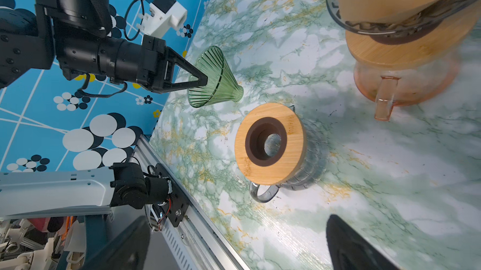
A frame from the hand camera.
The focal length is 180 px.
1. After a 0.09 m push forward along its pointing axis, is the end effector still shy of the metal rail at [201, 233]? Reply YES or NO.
YES
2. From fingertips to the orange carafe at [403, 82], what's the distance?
9.0 in
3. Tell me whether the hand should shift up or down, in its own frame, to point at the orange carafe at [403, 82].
up
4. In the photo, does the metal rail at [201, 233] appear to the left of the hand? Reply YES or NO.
YES
